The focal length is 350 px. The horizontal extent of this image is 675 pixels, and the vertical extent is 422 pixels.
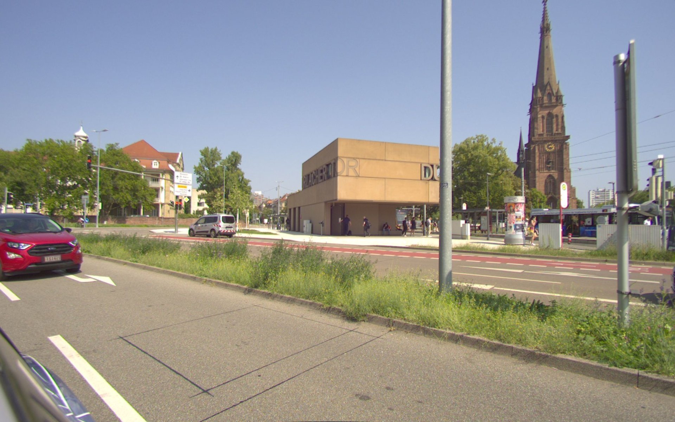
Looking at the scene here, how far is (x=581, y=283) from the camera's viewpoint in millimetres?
8197

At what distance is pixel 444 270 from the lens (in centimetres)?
1048

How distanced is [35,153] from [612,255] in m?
103

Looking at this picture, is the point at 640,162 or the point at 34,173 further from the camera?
the point at 34,173

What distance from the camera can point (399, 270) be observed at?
10690 mm

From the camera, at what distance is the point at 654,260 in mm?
11699

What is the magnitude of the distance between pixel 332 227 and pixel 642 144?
2646cm

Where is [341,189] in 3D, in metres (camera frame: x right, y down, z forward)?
(0.71, -1.52, 27.03)

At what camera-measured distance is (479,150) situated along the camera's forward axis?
250 ft

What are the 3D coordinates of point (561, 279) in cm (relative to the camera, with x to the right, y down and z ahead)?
(578, 170, 886)

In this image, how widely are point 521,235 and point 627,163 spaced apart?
1778 centimetres

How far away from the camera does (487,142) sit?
3138 inches

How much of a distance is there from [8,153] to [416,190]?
92.7m

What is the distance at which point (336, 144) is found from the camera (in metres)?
27.2

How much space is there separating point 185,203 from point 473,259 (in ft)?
99.1

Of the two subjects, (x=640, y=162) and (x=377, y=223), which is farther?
(x=377, y=223)

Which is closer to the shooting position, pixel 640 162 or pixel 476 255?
pixel 640 162

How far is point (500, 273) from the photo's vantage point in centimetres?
1001

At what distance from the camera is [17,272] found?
8.60 meters

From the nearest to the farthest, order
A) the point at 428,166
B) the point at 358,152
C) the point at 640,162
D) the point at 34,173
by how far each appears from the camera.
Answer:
the point at 640,162 < the point at 358,152 < the point at 428,166 < the point at 34,173

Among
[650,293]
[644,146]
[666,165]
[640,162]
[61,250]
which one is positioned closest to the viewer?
[644,146]

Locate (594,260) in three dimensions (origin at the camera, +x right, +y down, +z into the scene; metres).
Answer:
(9.46, 1.76, 12.66)

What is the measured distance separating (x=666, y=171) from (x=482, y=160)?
194ft
